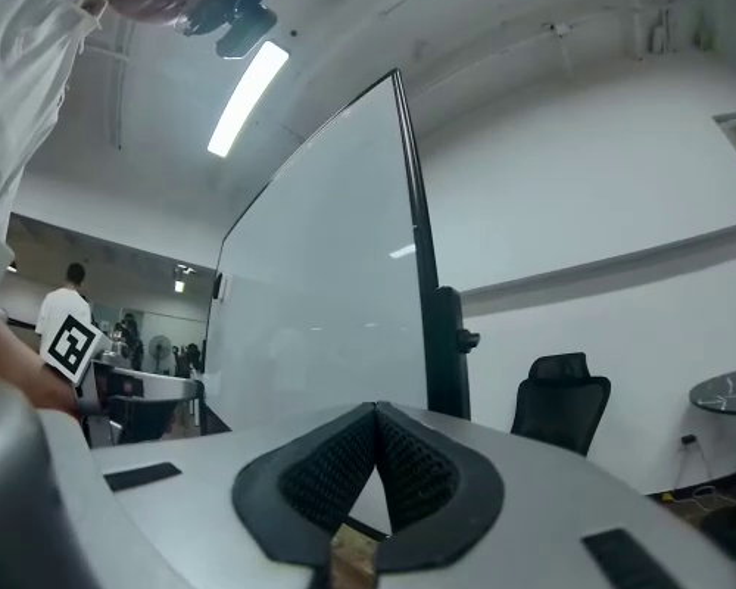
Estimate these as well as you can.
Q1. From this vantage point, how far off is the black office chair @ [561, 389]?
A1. Around 0.88 m

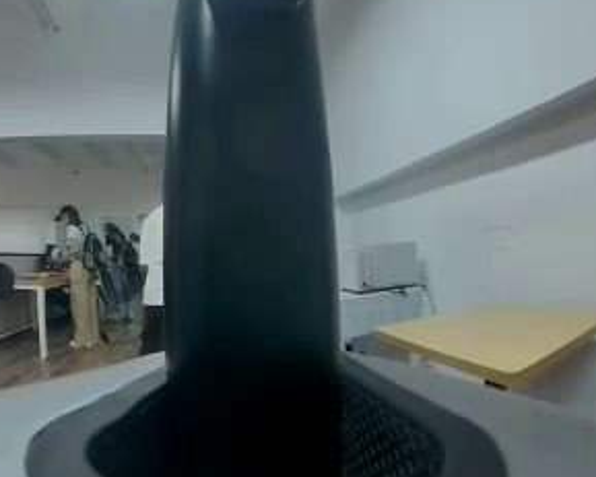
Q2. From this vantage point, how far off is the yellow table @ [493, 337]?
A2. Around 0.92 m

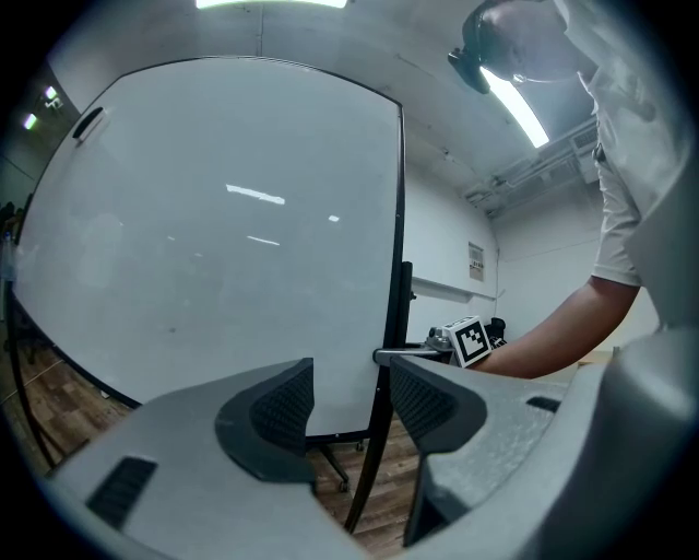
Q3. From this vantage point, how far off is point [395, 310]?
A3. Around 0.27 m

